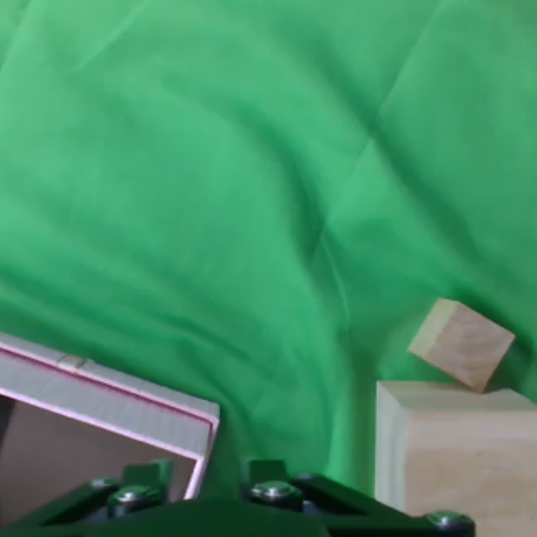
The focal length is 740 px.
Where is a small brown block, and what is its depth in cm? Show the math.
Position in the image: (461, 342)
Edge pixels: (424, 320), (498, 364)
Span in the image = sqrt((498 - 424)^2 + (364 - 320)^2) = 86 px
Actual span: about 3.9 cm
Distance = focal length * actual span / span in the image = 740 * 3.9 / 86 = 33.6 cm
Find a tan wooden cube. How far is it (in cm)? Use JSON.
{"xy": [461, 440], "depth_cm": 31.3}
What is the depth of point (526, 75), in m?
0.37
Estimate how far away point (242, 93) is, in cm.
36.7
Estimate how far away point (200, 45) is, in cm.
36.6
